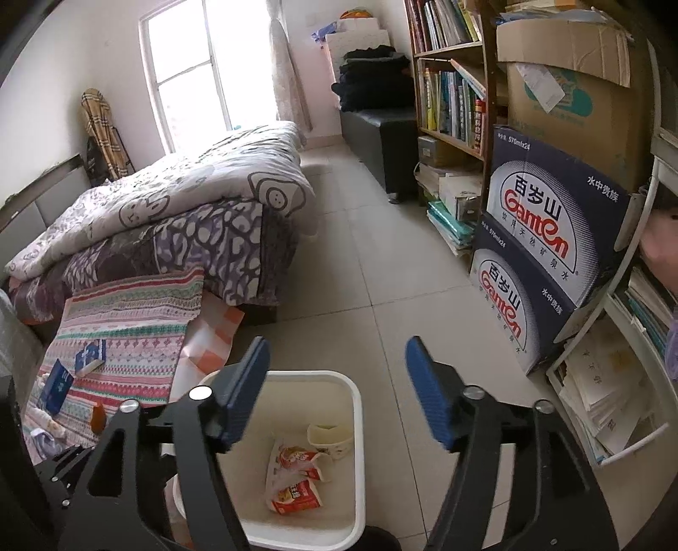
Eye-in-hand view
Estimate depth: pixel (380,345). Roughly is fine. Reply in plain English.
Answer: I'd say 25 inches.
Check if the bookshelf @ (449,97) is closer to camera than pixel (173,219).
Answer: no
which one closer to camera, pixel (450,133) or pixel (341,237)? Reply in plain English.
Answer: Pretty sure it's pixel (450,133).
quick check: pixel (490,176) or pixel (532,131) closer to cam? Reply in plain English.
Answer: Pixel (532,131) is nearer the lens.
